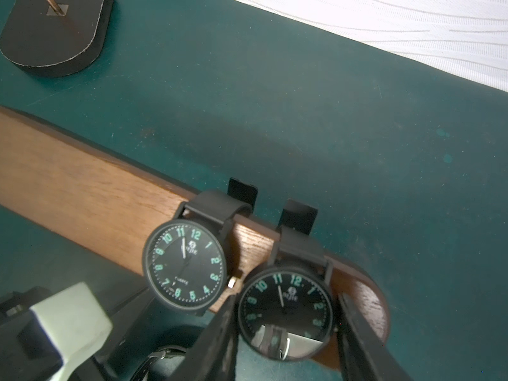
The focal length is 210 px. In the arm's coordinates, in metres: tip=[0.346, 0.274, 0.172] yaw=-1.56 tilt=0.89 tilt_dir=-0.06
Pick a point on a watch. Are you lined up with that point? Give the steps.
Watch: at (284, 306)
Spot straight below the gripper: (285, 307)
Offset right in the picture: about -0.001 m
Offset up in the picture: about 0.001 m
Picture right, in the arm's axes = (cos(yaw), sin(yaw)) = (cos(-1.56), sin(-1.56)) = (0.011, -1.000)
Picture up, in the arm's axes = (-sin(yaw), cos(yaw)) = (1.000, 0.011)
Move = offset right * picture right + offset up * picture up = -0.001 * (0.011, -1.000) + 0.001 * (1.000, 0.011) = (0.001, 0.001) m
New position = tip + move = (0.346, 0.274) + (0.001, 0.001) = (0.347, 0.275) m
Distance to move = sqrt(0.001^2 + 0.001^2) = 0.001 m
Lined up (within 0.02 m)? 0.001 < 0.02, so yes
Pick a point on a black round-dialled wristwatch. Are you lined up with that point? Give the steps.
Black round-dialled wristwatch: at (187, 262)
Spot straight below the gripper: (285, 307)
Offset right in the picture: about -0.044 m
Offset up in the picture: about 0.017 m
Picture right, in the arm's axes = (cos(yaw), sin(yaw)) = (cos(-1.56), sin(-1.56)) = (0.011, -1.000)
Picture up, in the arm's axes = (-sin(yaw), cos(yaw)) = (1.000, 0.011)
Move = offset right * picture right + offset up * picture up = -0.044 * (0.011, -1.000) + 0.017 * (1.000, 0.011) = (0.017, 0.044) m
New position = tip + move = (0.346, 0.274) + (0.017, 0.044) = (0.363, 0.318) m
Distance to move = sqrt(0.017^2 + 0.044^2) = 0.047 m
Lined up (within 0.02 m)? 0.047 >= 0.02, so no
